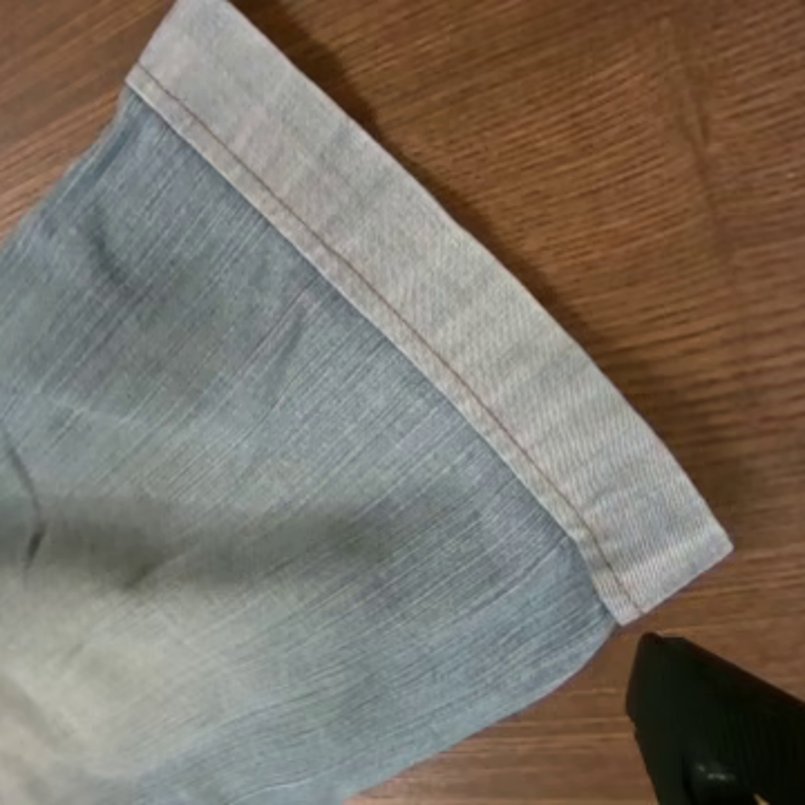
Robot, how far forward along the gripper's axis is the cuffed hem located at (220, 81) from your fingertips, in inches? 6.0 inches
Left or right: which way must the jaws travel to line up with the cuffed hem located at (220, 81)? left
